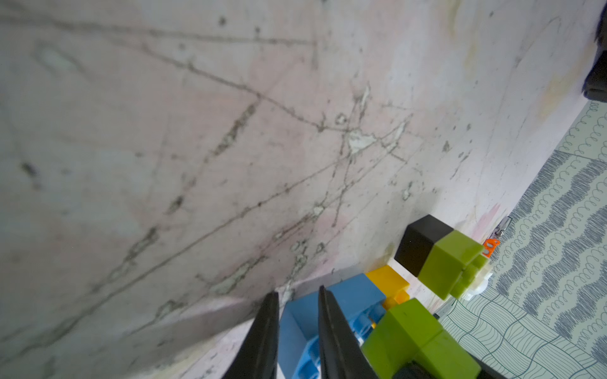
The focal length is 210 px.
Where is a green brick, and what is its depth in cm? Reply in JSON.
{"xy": [456, 249], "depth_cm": 13.5}
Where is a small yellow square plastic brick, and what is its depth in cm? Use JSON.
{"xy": [386, 279], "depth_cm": 14.6}
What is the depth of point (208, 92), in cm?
4.7
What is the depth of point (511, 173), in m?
0.293
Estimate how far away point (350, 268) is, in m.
0.127
